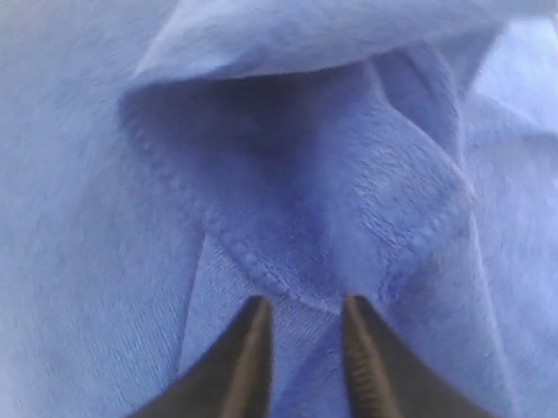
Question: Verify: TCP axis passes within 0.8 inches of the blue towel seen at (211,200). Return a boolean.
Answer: false

